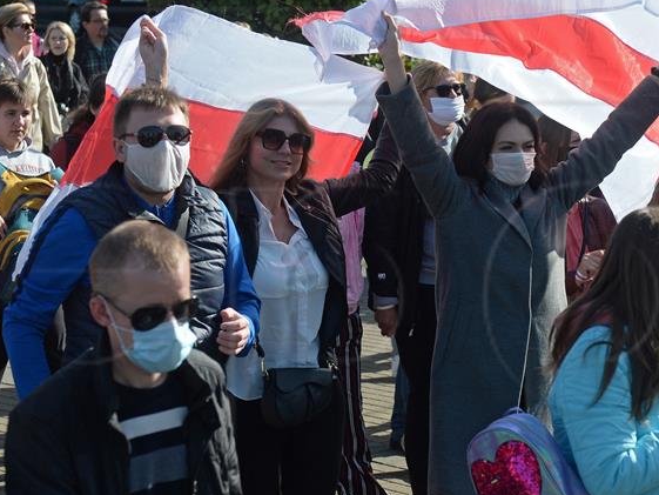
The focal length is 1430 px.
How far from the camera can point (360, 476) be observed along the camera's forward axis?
6.16 metres

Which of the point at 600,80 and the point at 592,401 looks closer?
the point at 592,401

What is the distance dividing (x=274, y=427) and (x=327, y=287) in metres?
0.53

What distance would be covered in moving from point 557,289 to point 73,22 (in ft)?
65.4

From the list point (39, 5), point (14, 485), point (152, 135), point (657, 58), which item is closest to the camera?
point (14, 485)

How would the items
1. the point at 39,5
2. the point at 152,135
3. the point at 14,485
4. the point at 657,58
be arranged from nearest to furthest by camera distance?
1. the point at 14,485
2. the point at 152,135
3. the point at 657,58
4. the point at 39,5

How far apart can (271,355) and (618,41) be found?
226 cm

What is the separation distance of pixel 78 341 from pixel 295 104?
250 cm

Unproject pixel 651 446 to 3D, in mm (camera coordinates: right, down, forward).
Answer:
(817, 504, 3612)

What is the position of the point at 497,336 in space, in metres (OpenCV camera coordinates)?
(0.60, 0.32, 5.11)

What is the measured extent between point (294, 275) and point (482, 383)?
783 millimetres

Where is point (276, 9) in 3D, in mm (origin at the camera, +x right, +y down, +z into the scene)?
(-381, -1712, 10294)

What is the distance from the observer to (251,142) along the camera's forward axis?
5.09 metres

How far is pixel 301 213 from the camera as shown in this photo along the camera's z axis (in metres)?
5.13

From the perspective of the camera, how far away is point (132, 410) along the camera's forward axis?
347 centimetres

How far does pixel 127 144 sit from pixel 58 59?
7.60 meters

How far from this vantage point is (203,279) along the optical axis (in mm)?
4441

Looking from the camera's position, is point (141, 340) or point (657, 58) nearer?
point (141, 340)

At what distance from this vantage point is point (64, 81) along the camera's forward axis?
38.5 ft

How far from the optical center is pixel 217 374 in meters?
3.63

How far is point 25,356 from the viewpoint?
423 centimetres

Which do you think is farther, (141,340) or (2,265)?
(2,265)

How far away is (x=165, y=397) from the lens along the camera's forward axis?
353 centimetres
